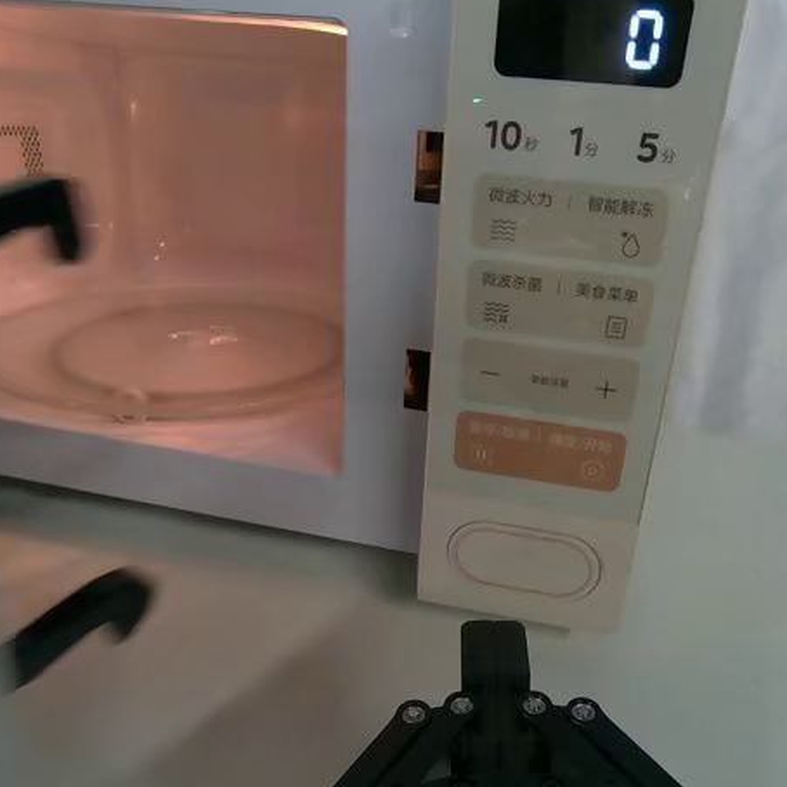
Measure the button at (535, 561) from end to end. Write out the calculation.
Actual size ≈ 5.8 cm
Edge pixels: (449, 547), (601, 573)
Apparent size = √((601 - 449)² + (573 - 547)²) = 154 px
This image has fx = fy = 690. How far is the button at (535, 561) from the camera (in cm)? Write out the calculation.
Distance = focal length × actual size / apparent size = 690 × 5.8 / 154 = 26.0 cm
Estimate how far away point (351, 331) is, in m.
0.239
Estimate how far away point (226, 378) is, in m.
0.376
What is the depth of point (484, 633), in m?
0.156
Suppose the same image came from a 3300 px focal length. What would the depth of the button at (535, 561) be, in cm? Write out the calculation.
Distance = focal length × actual size / apparent size = 3300 × 5.8 / 154 = 124.3 cm
